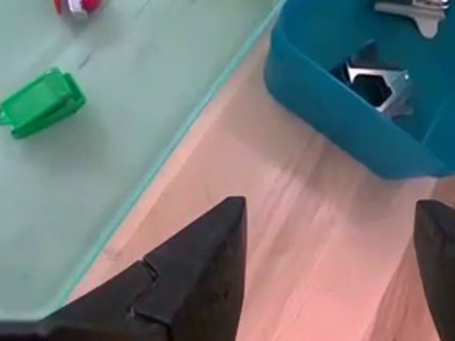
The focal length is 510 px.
[request] The small green block less wide than 40 mm?
1) No 2) Yes
[reply] 2
[request] Next: overall length of the small green block.
1) 38 mm 2) 23 mm 3) 62 mm
[reply] 1
[request] So how far away from us is the small green block in this picture?
1) 242 mm 2) 123 mm 3) 63 mm
[reply] 1
